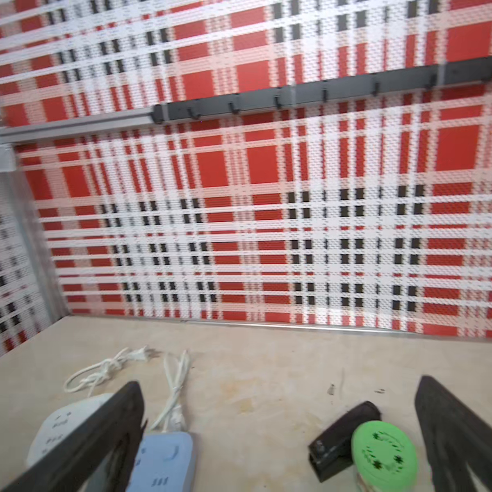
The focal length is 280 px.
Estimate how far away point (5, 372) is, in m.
0.566
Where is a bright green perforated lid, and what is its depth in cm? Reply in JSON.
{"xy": [384, 452], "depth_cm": 30.5}
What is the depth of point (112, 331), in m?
0.673
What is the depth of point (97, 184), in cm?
67.5
